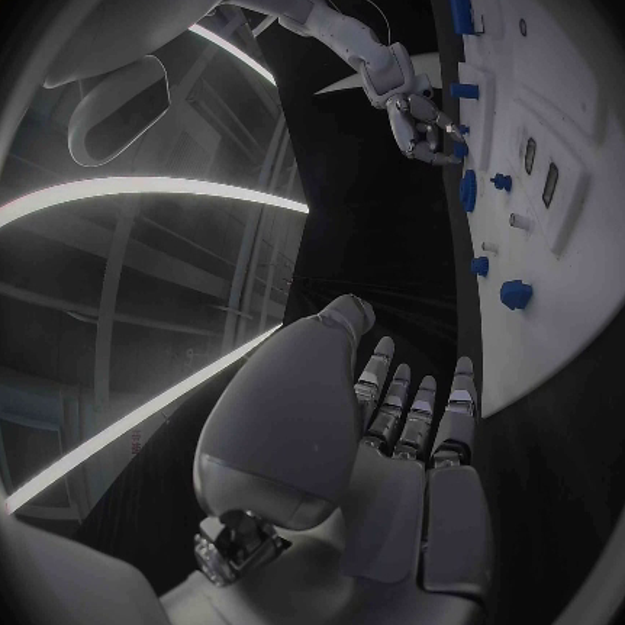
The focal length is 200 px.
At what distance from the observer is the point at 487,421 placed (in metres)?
0.15

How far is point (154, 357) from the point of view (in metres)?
1.78

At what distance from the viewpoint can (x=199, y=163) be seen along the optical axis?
5.891ft

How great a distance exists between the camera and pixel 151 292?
170.6cm

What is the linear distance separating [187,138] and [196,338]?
185.5 cm

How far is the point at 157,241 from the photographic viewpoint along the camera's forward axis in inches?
66.54

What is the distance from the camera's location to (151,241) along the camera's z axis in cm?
163.6

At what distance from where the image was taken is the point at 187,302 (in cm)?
204.9

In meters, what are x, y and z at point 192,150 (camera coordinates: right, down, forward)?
(-1.338, -1.449, 1.677)

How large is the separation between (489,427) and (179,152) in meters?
2.60

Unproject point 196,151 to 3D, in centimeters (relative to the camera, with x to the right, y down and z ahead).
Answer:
(-131.0, -145.8, 172.7)

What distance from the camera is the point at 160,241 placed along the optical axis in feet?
5.63

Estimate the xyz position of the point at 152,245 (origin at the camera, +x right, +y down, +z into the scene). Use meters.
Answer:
(-1.695, -0.584, 1.656)

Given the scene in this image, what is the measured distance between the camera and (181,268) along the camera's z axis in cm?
195.7

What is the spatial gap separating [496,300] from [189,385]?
1739mm

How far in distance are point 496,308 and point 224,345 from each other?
102.79 inches
